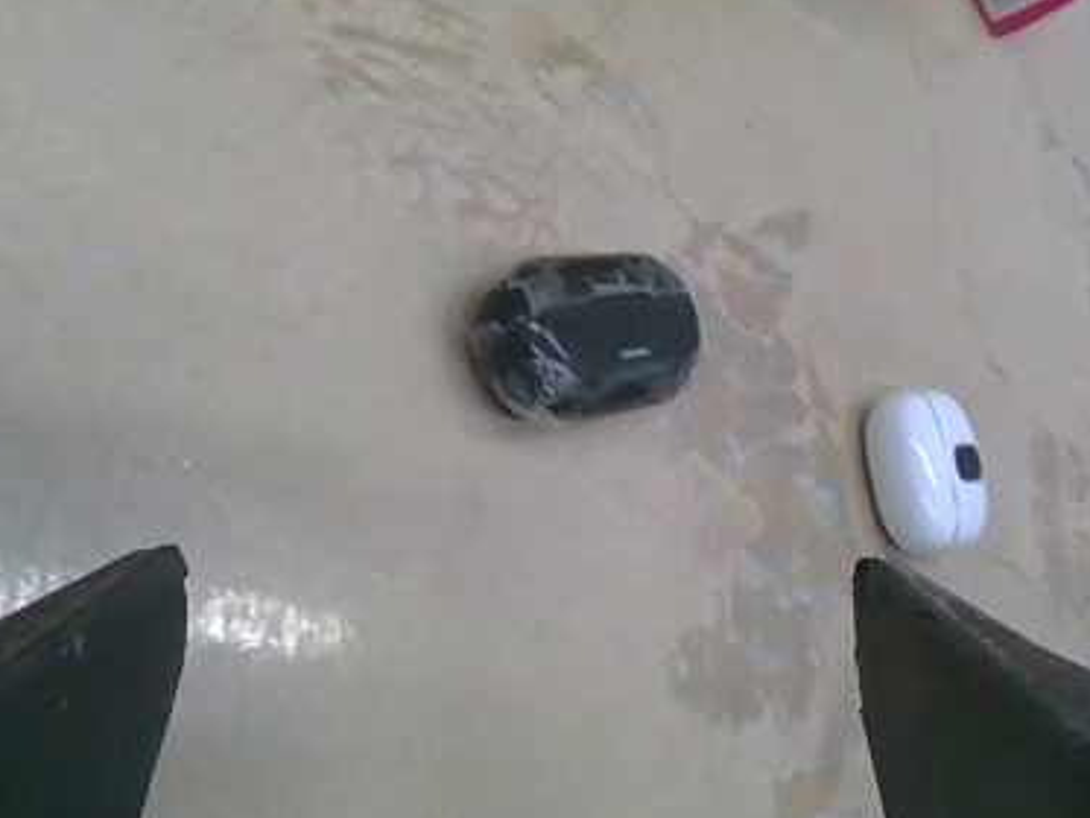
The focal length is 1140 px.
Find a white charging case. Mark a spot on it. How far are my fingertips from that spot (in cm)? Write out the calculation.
Where the fingertips would meet: at (513, 583), depth: about 14.8 cm
White charging case: at (924, 460), depth: about 35.2 cm
Ahead = object depth - fingertip depth = 35.2 - 14.8 = 20.4 cm
Right of the fingertips: about 11.6 cm
Down from the fingertips: about -0.4 cm
Distance = sqrt(ahead^2 + right^2 + down^2) = sqrt(20.4^2 + 11.6^2 + (-0.4)^2) = 23.5 cm
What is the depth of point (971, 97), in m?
0.49
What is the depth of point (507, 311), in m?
0.25
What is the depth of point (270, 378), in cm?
23.0
